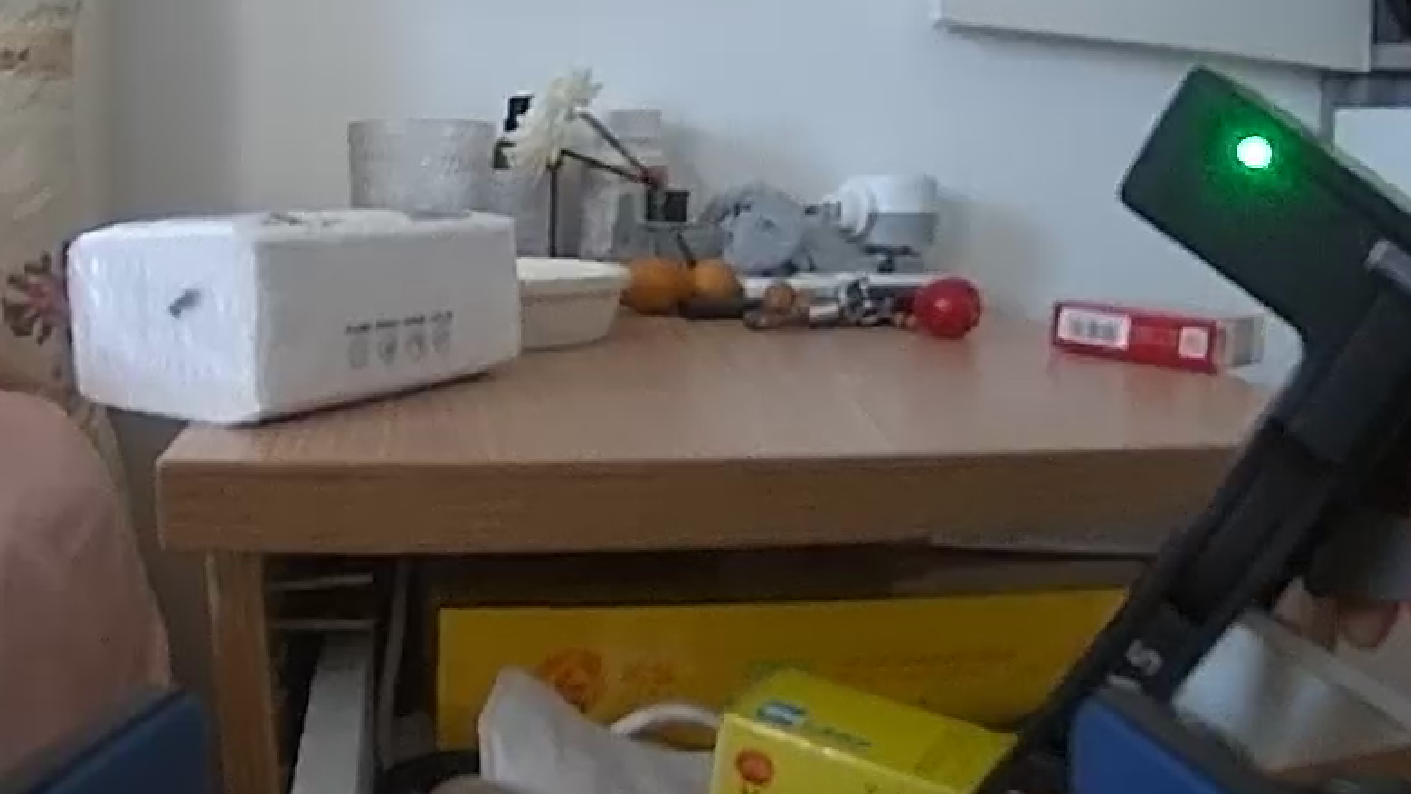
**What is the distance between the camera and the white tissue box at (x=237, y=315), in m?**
Around 0.378m.

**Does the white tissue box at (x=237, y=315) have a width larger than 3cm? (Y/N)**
Y

